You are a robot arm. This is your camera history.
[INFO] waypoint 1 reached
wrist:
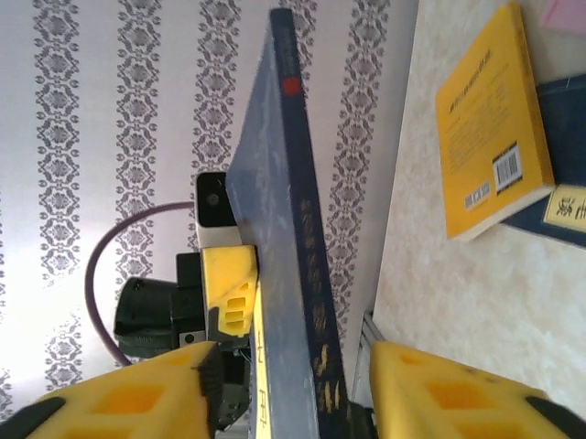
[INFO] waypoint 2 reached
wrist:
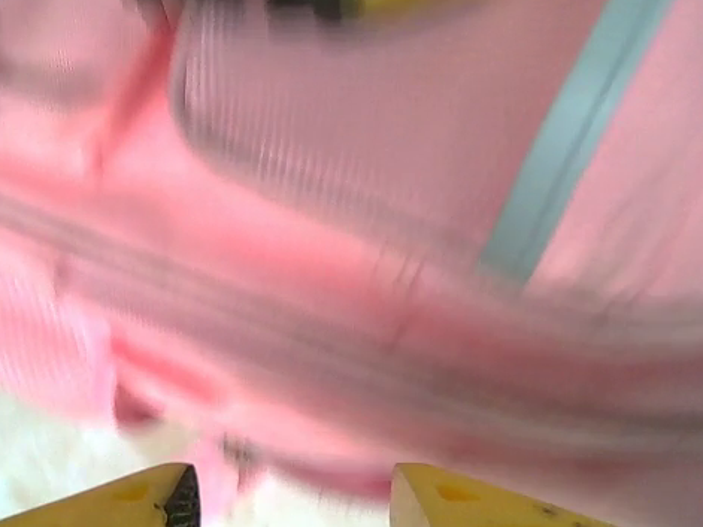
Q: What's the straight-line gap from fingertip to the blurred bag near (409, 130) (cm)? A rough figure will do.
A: 8 centimetres
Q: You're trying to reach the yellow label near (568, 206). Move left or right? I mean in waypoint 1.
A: right
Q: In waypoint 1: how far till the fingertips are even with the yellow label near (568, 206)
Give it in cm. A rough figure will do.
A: 18 centimetres
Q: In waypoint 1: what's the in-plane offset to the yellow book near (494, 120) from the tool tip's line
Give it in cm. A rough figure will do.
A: right by 20 centimetres / up by 1 centimetre
